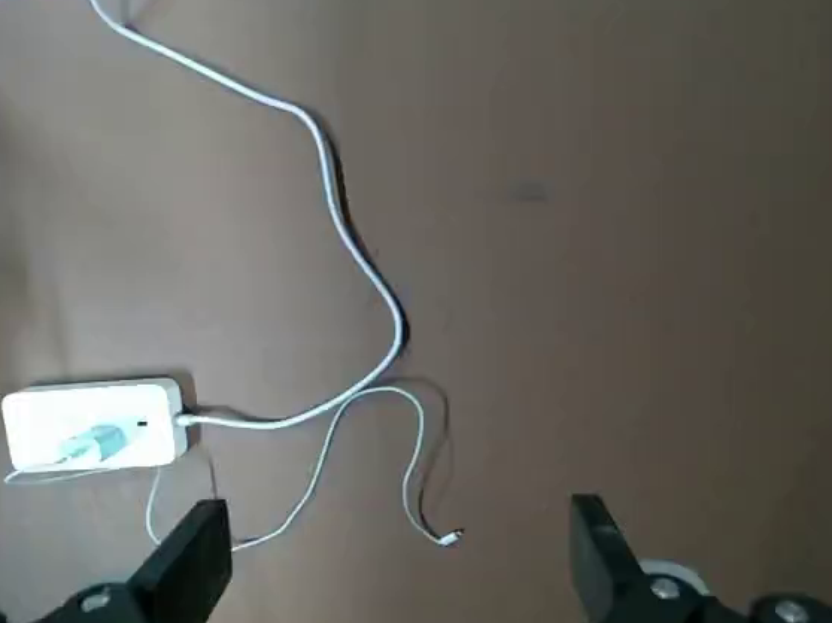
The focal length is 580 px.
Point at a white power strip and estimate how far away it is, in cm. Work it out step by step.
Pixel: (102, 424)
Endpoints: (91, 384), (97, 468)
Span in pixels = √((97 - 91)² + (468 - 384)²) = 84 px
True span ≈ 8.6 cm
Depth = focal length · true span / span in pixels = 580 · 8.6 / 84 = 59.4 cm
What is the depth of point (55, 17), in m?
0.58
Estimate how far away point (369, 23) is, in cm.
56.2
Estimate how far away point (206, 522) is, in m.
0.13
